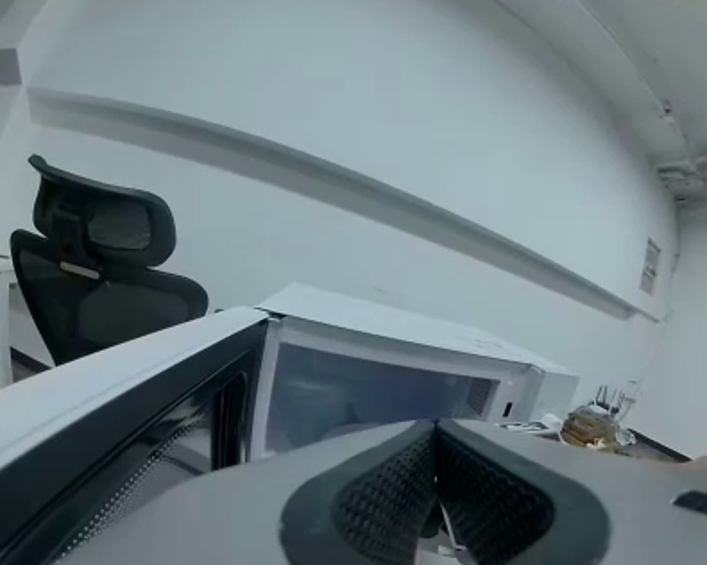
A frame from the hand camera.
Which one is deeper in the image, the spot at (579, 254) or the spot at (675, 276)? The spot at (675, 276).
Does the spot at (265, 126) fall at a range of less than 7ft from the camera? Yes.
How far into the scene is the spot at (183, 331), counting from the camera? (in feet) 0.5ft.
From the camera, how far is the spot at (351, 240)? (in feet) 4.5ft.
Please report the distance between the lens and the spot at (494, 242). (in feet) 4.9ft.
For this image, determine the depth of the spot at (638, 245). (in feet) 5.1ft.
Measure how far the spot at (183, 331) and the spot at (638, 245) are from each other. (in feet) 9.7ft.
